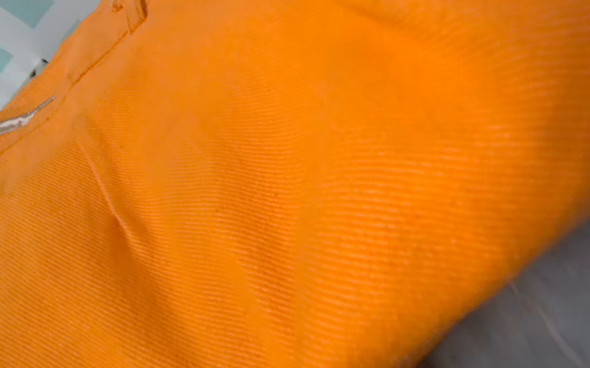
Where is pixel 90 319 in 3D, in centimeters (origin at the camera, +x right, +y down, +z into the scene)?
(-6.1, 3.8, 12.5)

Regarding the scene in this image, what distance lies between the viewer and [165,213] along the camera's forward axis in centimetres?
13.4

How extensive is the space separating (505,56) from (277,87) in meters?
0.07

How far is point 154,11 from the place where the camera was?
0.21m

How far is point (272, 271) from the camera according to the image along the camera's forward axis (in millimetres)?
107

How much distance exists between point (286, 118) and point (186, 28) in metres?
0.09

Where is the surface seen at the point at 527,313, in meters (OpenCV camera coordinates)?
(0.052, 0.027, 0.087)

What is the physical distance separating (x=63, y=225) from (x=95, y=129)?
0.05 metres

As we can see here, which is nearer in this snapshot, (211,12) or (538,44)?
(538,44)

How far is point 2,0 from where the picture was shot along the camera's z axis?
1.184ft

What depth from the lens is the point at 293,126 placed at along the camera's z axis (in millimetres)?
114

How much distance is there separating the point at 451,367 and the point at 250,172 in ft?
0.23

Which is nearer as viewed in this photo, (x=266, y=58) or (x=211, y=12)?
(x=266, y=58)

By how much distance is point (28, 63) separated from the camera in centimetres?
39.7

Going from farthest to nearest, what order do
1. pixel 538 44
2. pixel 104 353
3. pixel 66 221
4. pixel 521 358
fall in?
pixel 66 221 → pixel 104 353 → pixel 521 358 → pixel 538 44

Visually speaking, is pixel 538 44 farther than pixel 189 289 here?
No

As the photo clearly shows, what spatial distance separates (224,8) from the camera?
0.526 feet

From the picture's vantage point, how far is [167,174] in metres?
0.14

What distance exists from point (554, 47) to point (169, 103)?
0.431ft

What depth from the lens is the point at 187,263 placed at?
0.12 metres

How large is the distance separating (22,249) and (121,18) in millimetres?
131

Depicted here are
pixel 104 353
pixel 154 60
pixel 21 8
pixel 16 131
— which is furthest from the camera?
pixel 21 8

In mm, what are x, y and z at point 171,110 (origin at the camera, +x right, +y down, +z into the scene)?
(-45, -25, 157)
